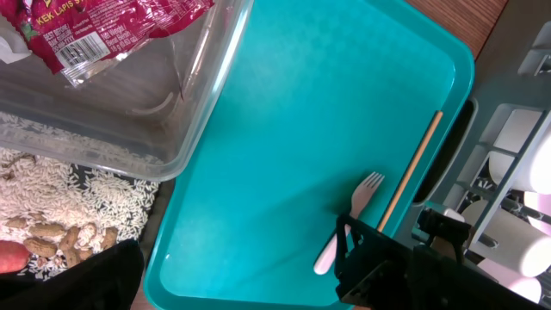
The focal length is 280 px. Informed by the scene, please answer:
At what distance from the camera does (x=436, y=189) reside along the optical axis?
0.362 m

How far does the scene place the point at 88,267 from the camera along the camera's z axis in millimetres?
71

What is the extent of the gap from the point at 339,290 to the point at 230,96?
0.218m

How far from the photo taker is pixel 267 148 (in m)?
0.309

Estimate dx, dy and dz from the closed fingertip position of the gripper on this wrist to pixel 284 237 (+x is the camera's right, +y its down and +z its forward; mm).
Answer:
(11, 69, 258)

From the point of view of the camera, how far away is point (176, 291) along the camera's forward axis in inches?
12.95

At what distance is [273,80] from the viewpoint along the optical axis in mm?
287

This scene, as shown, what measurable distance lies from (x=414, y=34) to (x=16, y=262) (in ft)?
1.527

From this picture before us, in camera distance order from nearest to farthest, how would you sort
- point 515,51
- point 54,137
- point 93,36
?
point 54,137 → point 93,36 → point 515,51

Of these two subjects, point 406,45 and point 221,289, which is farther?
point 221,289

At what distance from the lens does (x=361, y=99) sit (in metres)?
0.325

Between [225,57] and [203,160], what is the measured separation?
144mm

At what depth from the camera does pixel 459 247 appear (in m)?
0.254

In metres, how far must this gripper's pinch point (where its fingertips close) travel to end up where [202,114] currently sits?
0.112

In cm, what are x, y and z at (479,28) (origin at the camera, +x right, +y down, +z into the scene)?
(25.5, -15.9, 34.5)

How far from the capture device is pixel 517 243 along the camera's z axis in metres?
0.337

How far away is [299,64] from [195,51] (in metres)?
0.104

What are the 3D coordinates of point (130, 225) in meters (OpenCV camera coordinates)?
(-0.150, 0.071, 0.285)

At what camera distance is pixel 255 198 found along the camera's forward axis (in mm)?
323

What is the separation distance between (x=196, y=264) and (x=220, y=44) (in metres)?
0.254

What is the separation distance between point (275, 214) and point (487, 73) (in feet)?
1.008

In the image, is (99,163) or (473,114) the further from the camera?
(473,114)

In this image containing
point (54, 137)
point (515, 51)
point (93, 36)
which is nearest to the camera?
point (54, 137)

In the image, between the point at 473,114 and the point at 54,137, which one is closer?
the point at 54,137

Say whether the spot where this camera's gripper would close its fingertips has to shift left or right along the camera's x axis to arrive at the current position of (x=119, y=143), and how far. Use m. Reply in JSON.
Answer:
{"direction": "left", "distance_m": 0.121}

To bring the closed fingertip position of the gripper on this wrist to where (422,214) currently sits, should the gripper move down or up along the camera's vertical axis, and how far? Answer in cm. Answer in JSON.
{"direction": "down", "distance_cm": 2.2}

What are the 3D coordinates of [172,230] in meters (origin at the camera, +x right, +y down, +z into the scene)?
(-0.112, 0.080, 0.302)
